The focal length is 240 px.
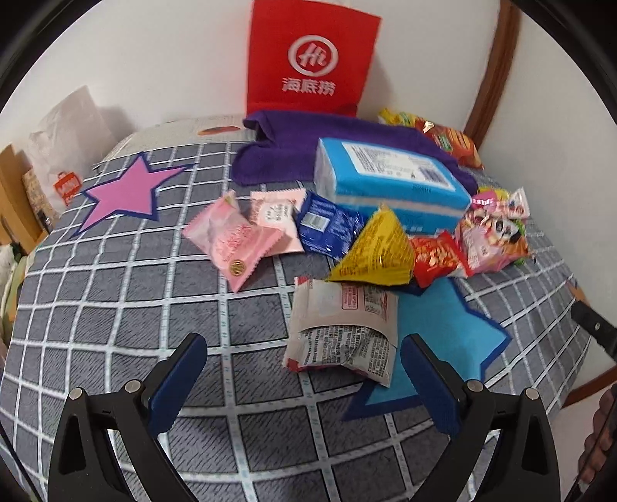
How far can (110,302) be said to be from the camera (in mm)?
139

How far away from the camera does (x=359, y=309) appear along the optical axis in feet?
0.455

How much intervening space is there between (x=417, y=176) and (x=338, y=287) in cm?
14.0

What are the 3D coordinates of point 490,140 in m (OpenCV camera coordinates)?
(0.609, -0.420, 0.512)

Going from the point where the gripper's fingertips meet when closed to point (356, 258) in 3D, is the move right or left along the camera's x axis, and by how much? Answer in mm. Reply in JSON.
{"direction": "right", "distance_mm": 35}

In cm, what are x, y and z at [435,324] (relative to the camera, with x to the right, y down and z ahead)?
(10.2, 4.4, 16.1)

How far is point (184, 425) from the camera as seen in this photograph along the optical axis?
9.7cm

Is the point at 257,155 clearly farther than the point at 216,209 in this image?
Yes

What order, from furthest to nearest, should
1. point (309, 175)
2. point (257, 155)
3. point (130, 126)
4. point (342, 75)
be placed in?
1. point (130, 126)
2. point (342, 75)
3. point (309, 175)
4. point (257, 155)

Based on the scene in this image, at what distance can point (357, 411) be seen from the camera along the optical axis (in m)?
0.117

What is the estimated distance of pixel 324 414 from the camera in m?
0.114

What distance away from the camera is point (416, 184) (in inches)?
7.47

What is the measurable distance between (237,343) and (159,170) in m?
0.270

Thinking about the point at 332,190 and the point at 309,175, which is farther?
the point at 309,175

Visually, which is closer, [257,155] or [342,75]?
[257,155]

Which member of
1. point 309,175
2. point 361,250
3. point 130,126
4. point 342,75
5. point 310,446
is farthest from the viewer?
point 130,126

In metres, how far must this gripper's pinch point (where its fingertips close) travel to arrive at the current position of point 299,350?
0.013

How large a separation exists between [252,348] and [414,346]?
0.304 feet

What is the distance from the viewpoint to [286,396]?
118 mm

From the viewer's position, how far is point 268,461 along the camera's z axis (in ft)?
0.305

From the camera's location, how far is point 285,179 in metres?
0.260

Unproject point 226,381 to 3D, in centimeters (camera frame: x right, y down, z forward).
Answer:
(-4.5, 6.5, 12.0)

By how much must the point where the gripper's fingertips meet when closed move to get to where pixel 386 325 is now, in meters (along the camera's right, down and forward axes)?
(0.052, 0.001, 0.011)

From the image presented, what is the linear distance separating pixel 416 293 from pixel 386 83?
57.2cm

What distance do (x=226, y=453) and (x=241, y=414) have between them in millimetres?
25

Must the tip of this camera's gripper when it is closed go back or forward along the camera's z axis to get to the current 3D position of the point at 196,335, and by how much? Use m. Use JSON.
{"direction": "back", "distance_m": 0.032}

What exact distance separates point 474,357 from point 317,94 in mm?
470
